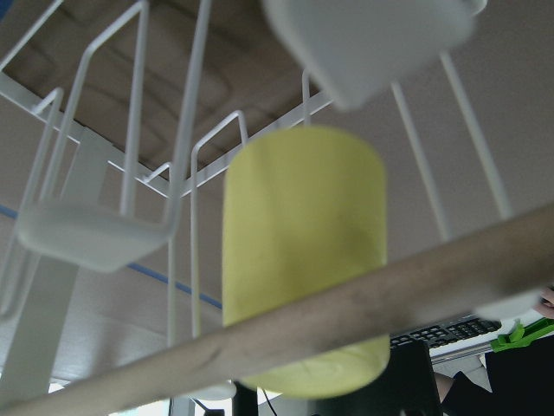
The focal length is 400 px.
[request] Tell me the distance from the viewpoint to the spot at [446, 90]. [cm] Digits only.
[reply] 25
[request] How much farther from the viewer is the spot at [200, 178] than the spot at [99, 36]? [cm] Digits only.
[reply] 8
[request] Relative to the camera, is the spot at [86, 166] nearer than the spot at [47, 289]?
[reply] nope
